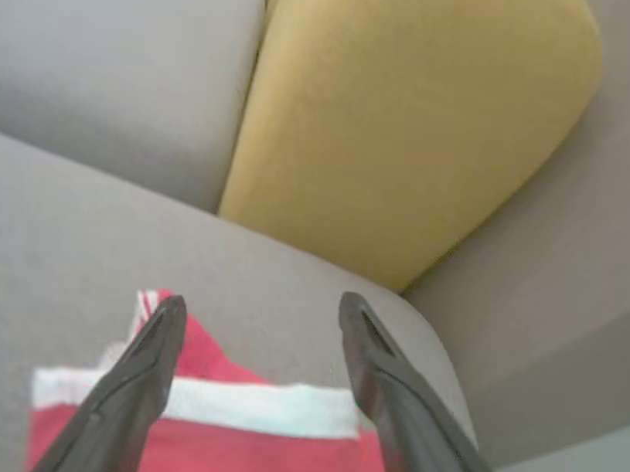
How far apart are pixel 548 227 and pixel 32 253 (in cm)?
48.6

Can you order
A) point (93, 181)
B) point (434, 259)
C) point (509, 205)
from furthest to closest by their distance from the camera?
point (434, 259) > point (509, 205) > point (93, 181)

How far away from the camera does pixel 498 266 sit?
0.476m

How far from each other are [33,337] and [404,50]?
0.381m

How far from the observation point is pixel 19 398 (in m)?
0.182

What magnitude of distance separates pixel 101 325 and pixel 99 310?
12 mm

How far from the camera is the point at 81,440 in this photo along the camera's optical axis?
5.5 cm

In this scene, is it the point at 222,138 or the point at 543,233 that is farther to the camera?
the point at 222,138

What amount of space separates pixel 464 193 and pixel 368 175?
0.119 metres

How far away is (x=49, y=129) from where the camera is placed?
439mm

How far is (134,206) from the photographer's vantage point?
0.334 metres

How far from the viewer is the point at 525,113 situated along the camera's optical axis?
0.427m

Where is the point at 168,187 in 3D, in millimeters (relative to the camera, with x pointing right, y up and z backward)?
(-206, 70, -525)

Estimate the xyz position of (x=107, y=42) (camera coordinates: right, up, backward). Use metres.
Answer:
(-0.289, 0.272, -0.518)

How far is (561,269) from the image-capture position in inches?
16.18

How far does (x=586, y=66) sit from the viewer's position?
428 millimetres

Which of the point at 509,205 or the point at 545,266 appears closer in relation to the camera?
the point at 545,266

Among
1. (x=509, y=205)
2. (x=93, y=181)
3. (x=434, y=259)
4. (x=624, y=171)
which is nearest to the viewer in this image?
(x=93, y=181)

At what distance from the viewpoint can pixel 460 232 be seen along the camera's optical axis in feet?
1.764

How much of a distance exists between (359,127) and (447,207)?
0.533ft

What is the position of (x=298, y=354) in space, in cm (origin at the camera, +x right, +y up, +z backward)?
(-1.3, -10.1, -32.0)

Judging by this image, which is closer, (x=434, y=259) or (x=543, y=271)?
(x=543, y=271)

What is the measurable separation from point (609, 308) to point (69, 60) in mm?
638
